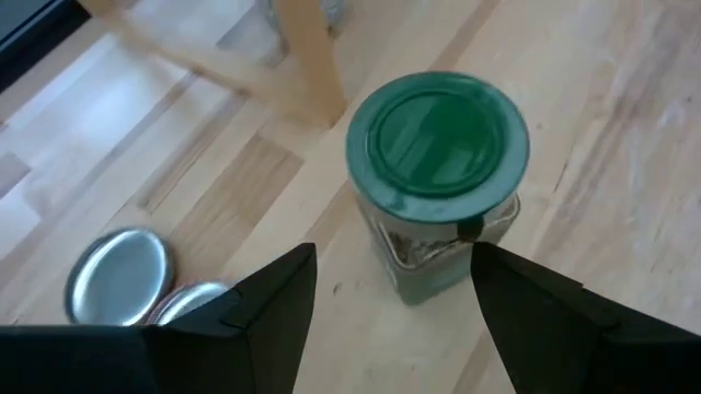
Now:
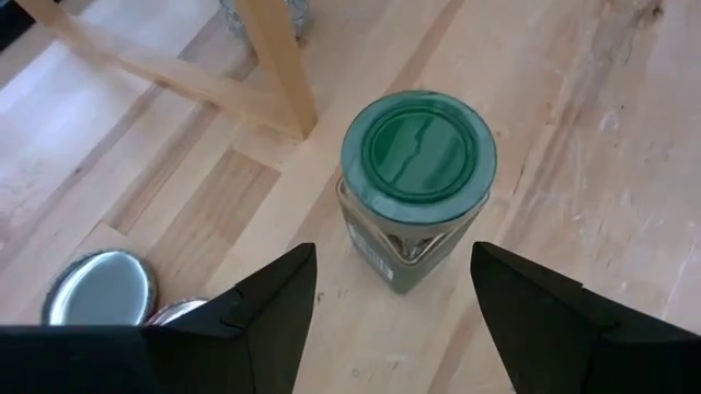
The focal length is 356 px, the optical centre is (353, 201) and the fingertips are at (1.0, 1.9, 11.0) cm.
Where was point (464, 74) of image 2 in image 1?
[505, 65]
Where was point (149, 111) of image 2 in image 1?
[183, 97]
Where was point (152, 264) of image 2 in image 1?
[173, 244]
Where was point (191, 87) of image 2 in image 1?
[224, 74]
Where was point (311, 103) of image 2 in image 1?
[339, 90]
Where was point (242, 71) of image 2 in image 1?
[275, 59]
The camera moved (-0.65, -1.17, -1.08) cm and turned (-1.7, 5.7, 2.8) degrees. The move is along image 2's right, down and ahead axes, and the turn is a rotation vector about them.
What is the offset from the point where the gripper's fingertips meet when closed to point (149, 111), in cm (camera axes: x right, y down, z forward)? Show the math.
Same point in image 1: (183, 97)
Lens distortion: small
With the camera's turn undone = (183, 97) rotated by (1.7, -5.7, -2.8) degrees = (130, 89)
Parallax in y = 89 - 111 = -22 px
Pixels from centre = 89 - 201 = -112 px
Depth = (focal length × move down - pixels from centre × move ahead) / parallax = (356 × (-1.17) - (-112) × (-1.08)) / (-22) = (-416.52 - 120.96) / (-22) = -537.48 / (-22) = 24.4 cm
Right of the camera ≈ -14.1 cm
Down from the camera ≈ -6.3 cm
Offset = (right, down, depth) - fingertips = (-14.1, -6.3, 24.4) - (1.0, 1.9, 11.0) = (-15.1, -8.2, 13.4) cm
Is that point where the fingertips would close? no
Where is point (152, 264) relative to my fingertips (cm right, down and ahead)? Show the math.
Same point in image 1: (173, 244)
Lens distortion: small
With the camera's turn undone = (173, 244) rotated by (1.7, -5.7, -2.8) degrees = (129, 246)
Parallax in x = 129 - 152 = -23 px
Pixels from centre = 129 - 353 = -224 px
Depth = (focal length × move right - pixels from centre × move ahead) / parallax = (356 × (-0.65) - (-224) × (-1.08)) / (-23) = (-231.4 - 241.92) / (-23) = -473.32 / (-23) = 20.6 cm
Right of the camera = (x - centre x) × depth / focal length = (152 - 353) × 20.6 / 356 = -11.6 cm
Down from the camera = (y - centre y) × depth / focal length = (264 - 201) × 20.6 / 356 = 3.6 cm
Offset = (right, down, depth) - fingertips = (-11.6, 3.6, 20.6) - (1.0, 1.9, 11.0) = (-12.6, 1.7, 9.6) cm
Is that point where the fingertips would close? no
